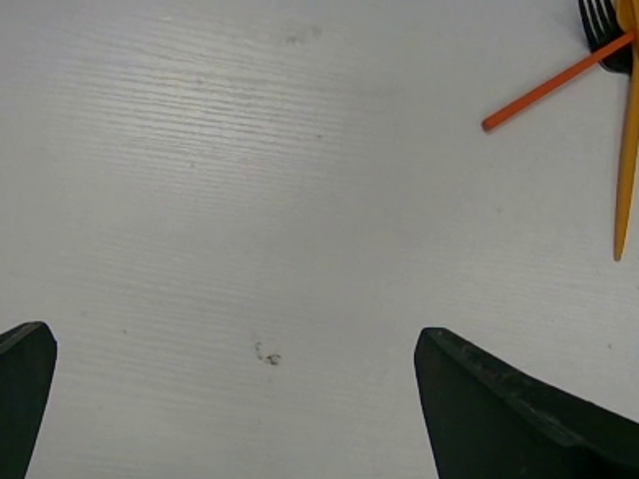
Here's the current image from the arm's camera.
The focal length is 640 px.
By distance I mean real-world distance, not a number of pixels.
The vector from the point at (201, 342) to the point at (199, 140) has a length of 115 mm.
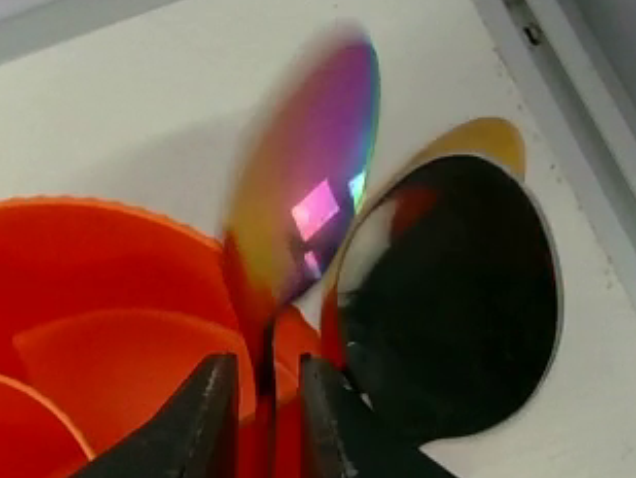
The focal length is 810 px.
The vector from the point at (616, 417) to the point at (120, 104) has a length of 193 mm.
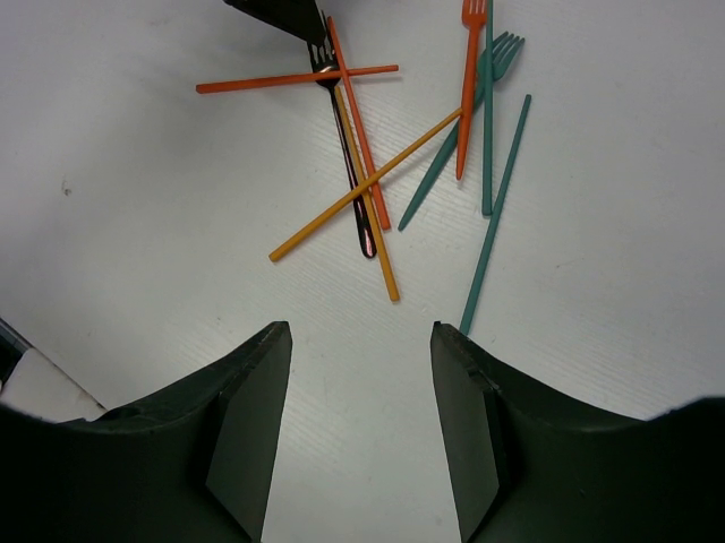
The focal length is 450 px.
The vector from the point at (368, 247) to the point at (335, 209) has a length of 40 mm.
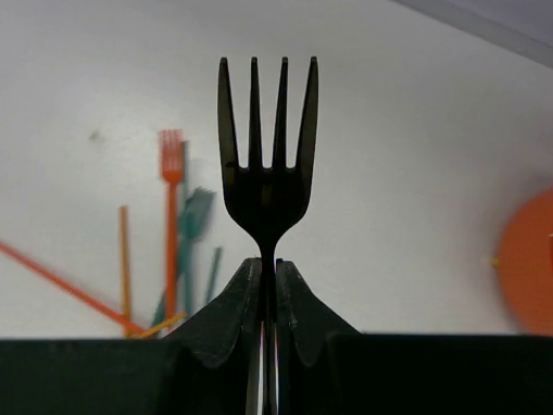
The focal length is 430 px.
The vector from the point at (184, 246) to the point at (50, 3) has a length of 282 mm.
